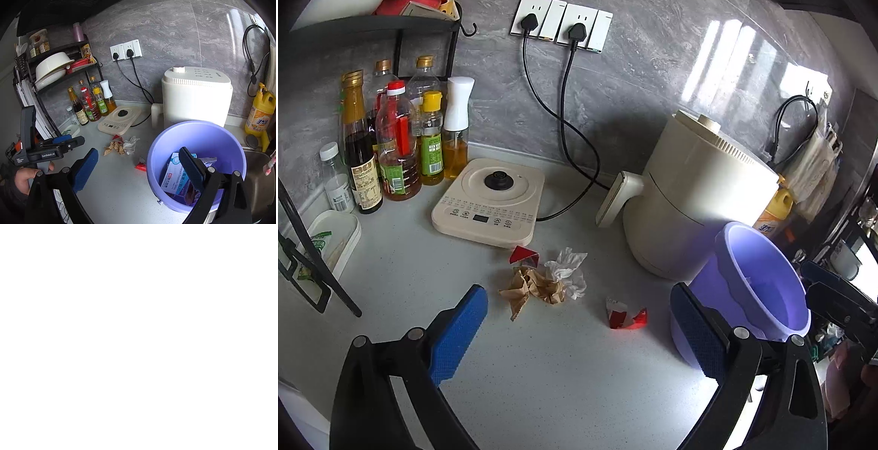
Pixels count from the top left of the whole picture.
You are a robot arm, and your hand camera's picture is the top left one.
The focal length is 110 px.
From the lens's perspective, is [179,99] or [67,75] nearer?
[179,99]

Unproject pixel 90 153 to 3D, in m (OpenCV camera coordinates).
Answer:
(-0.047, 0.036, 0.094)

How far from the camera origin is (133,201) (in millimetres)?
232

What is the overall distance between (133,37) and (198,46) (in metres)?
0.287

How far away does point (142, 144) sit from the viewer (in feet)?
1.360

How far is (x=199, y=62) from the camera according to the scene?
32.9cm

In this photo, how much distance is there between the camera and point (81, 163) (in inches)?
3.07

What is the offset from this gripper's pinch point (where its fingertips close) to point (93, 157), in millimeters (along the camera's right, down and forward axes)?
(-47, 4, -31)

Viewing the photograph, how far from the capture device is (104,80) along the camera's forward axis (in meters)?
0.567

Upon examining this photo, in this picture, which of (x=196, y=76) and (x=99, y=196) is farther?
(x=99, y=196)

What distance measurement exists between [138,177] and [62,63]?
527 millimetres

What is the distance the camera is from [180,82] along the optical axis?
207mm

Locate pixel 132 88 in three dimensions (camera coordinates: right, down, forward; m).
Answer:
(-0.032, -0.163, 0.573)

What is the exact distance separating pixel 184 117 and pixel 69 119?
683 mm

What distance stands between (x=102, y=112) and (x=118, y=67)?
288 millimetres

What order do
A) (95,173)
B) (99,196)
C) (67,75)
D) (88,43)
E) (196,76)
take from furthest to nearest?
(88,43) → (67,75) → (95,173) → (99,196) → (196,76)

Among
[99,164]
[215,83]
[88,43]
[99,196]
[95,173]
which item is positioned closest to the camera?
[215,83]

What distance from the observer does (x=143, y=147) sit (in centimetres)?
39.9

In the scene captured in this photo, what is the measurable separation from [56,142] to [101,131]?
0.322 meters

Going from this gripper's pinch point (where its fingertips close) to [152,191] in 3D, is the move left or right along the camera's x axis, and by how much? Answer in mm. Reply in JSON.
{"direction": "right", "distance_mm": 21}

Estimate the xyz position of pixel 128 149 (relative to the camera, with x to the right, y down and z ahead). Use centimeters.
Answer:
(-3.5, 11.8, 38.9)

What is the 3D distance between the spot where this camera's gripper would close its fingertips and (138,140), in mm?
310

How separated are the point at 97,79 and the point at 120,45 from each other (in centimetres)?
30.2

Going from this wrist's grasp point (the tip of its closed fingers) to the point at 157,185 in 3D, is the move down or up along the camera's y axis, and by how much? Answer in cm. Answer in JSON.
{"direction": "down", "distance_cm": 6.0}

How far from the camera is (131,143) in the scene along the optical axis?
0.403 meters

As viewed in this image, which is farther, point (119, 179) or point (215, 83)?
point (119, 179)

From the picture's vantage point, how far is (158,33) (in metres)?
0.328
